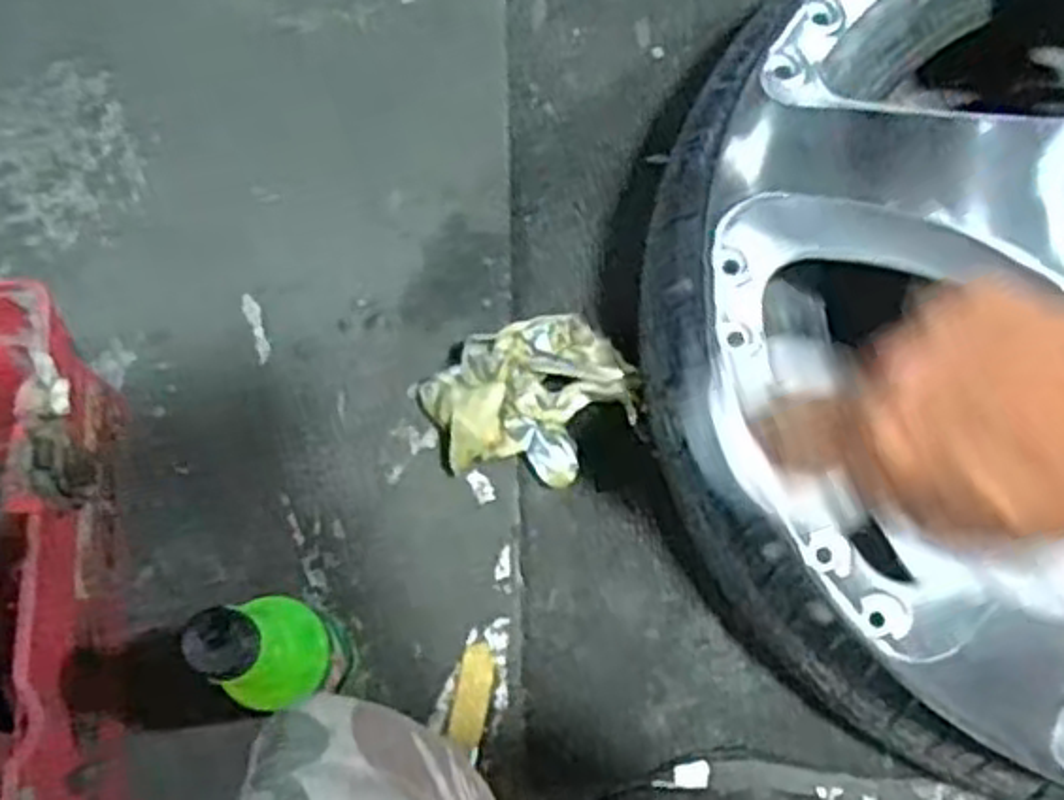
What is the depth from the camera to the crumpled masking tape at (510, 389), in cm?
67.3
